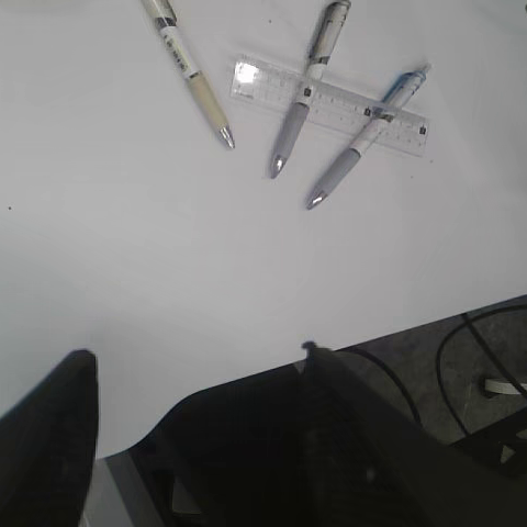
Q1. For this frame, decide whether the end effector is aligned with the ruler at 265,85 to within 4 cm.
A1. no

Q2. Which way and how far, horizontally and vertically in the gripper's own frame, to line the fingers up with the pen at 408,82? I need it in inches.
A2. It's 6.2 in right and 1.6 in up in the gripper's frame.

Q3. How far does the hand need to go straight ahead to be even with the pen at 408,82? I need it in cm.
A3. About 32.2 cm along the axis.

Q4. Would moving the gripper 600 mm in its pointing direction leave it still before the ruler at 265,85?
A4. no

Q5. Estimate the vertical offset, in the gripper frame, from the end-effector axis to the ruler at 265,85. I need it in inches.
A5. Move the gripper 1.7 in up.

